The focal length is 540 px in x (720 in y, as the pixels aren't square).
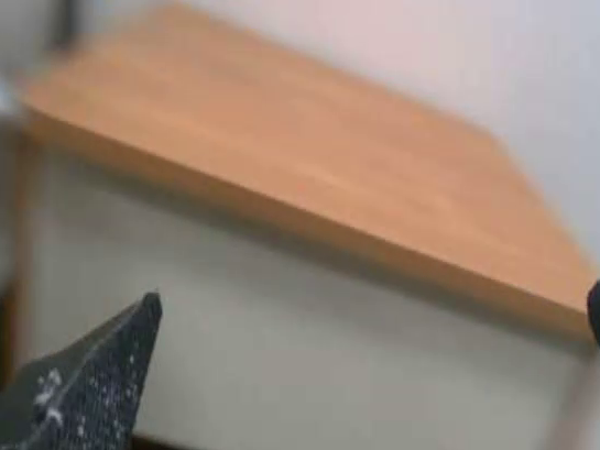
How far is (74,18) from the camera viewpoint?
605 millimetres

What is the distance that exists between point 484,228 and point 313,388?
150mm

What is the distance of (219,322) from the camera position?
13.88 inches

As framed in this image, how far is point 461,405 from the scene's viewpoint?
370 millimetres

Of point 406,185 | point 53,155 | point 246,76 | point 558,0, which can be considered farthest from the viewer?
point 558,0

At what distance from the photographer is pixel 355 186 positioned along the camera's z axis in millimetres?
363

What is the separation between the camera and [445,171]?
17.86 inches

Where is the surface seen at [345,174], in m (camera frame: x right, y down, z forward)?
(0.033, -0.026, 0.376)

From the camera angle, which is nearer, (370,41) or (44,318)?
(44,318)

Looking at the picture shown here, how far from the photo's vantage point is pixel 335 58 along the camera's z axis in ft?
2.034

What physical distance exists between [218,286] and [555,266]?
0.760ft

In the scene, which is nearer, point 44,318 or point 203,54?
point 44,318

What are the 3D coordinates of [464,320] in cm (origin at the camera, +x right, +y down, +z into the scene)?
(11.0, 4.8, 34.8)

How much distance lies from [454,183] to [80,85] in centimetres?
28.4

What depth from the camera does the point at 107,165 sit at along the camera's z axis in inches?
12.59

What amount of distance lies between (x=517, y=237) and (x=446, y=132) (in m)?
0.196

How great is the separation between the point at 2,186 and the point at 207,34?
0.710 feet

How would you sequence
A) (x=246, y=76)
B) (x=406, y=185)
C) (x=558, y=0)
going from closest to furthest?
(x=406, y=185) → (x=246, y=76) → (x=558, y=0)

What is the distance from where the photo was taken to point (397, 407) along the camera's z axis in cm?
37.1

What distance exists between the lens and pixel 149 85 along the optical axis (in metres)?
0.391

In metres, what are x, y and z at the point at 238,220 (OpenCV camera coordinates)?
(-0.037, -0.002, 0.330)

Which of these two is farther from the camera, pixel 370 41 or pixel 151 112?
pixel 370 41

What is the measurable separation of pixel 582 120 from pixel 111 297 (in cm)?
56.5
